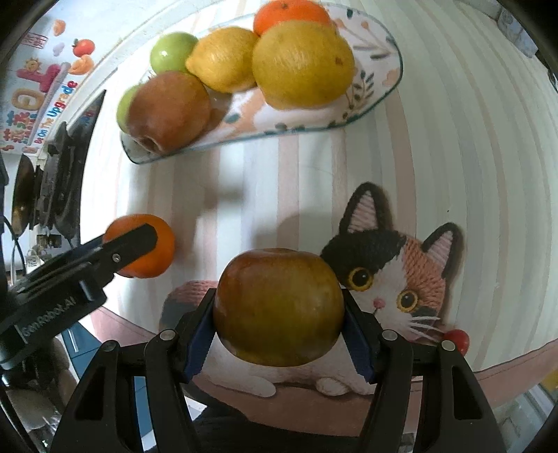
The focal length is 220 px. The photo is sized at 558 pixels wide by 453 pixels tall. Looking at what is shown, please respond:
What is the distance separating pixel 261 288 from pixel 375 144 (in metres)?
0.120

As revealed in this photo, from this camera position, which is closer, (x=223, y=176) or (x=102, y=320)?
(x=223, y=176)

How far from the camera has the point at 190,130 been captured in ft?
0.427

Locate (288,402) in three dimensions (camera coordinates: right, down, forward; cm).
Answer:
(1.0, 14.9, 15.2)

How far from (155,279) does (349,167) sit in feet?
0.669

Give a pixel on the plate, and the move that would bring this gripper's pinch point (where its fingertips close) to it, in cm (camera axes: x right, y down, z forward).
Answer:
(314, 122), offset (2.1, -10.6, -1.2)

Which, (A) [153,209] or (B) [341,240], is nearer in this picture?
(B) [341,240]

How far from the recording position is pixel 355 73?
0.119m

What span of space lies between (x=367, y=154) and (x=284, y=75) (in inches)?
2.99

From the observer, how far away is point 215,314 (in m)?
0.089

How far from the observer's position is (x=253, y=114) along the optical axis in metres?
0.145

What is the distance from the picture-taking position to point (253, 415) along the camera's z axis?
16.4cm

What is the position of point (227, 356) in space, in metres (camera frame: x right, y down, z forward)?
(-0.045, 0.106, 0.168)

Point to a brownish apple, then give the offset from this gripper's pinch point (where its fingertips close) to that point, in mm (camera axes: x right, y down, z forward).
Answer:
(279,306), offset (0, -10, -51)

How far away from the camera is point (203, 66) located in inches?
4.22

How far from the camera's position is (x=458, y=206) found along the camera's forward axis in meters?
0.110

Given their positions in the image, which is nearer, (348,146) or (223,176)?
(348,146)

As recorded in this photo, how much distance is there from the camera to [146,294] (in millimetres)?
198

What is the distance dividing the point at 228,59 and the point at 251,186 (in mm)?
96
